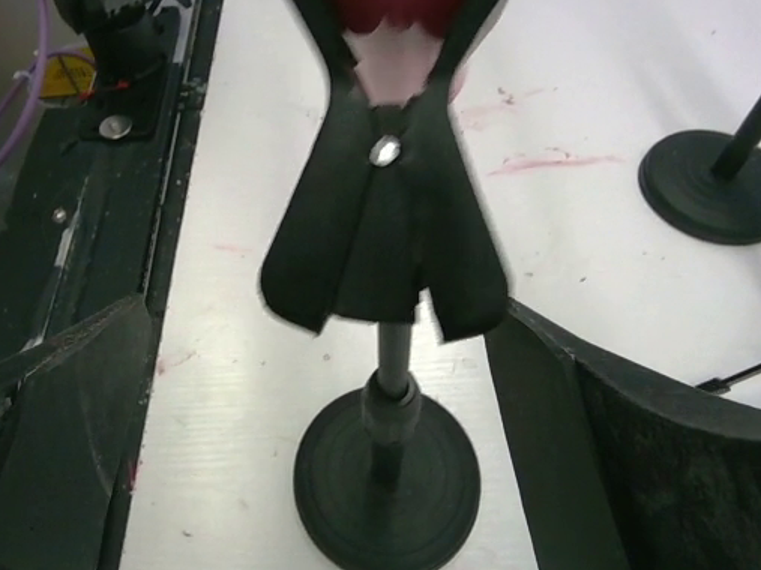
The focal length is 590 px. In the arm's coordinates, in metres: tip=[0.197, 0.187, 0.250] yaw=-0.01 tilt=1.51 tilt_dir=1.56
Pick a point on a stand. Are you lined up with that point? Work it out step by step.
Stand: at (386, 464)
Where the gripper would land if lowered vertically: (340, 511)
Error right in the picture ≈ 0.026 m
Error up in the picture ≈ 0.015 m
Picture right, in the arm's axes = (cos(yaw), sin(yaw)) = (cos(-0.01), sin(-0.01)) = (1.000, -0.010)
Picture up, in the arm's axes = (-sin(yaw), cos(yaw)) = (0.010, 1.000)
Move = error right × picture right + error up × picture up = 0.026 × (1.000, -0.010) + 0.015 × (0.010, 1.000) = (0.026, 0.015) m
Target = tip + move = (0.197, 0.187) + (0.026, 0.015) = (0.223, 0.202) m
Length of the move = √(0.026² + 0.015²) = 0.030 m
Lined up (within 0.02 m)? 0.030 ≥ 0.02, so no
